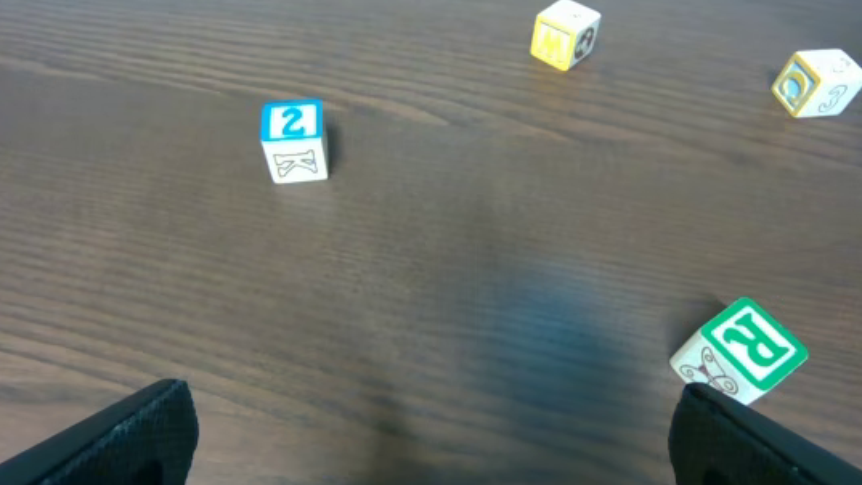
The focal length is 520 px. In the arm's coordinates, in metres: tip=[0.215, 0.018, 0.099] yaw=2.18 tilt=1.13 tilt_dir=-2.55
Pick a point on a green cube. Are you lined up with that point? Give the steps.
Green cube: at (740, 354)
Where the gripper would land if lowered vertically: below the image
Offset right in the image: about 0.118 m
Offset up in the image: about 0.049 m
Image right, in the arm's axes = (cos(yaw), sin(yaw)) = (cos(2.18), sin(2.18)) = (-0.572, 0.820)
Image up, in the arm's axes = (-sin(yaw), cos(yaw)) = (-0.820, -0.572)
Move = offset right * image right + offset up * image up = 0.118 * (-0.572, 0.820) + 0.049 * (-0.820, -0.572) = (-0.108, 0.069) m
Target = tip + move = (0.215, 0.018) + (-0.108, 0.069) = (0.107, 0.087) m
Distance to move = sqrt((-0.108)^2 + 0.069^2) = 0.128 m
Lined up (within 0.02 m)? 0.128 >= 0.02, so no
